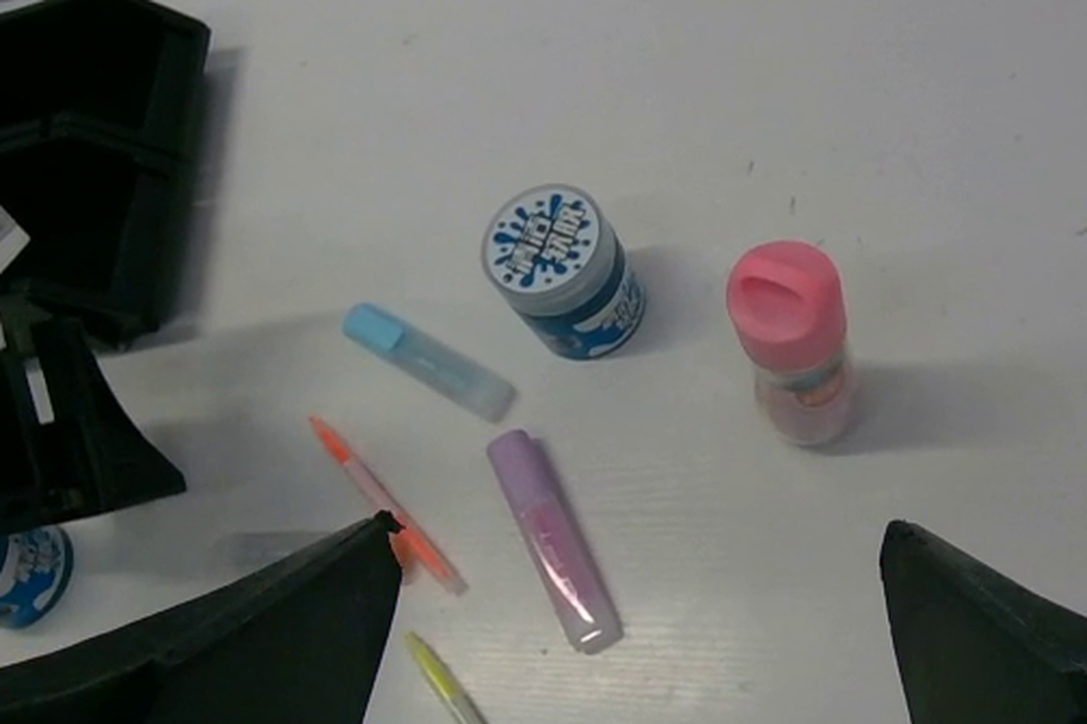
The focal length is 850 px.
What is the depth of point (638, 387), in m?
0.445
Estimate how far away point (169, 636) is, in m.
0.091
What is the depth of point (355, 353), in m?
0.499
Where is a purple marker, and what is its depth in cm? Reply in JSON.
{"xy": [552, 537], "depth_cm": 41.3}
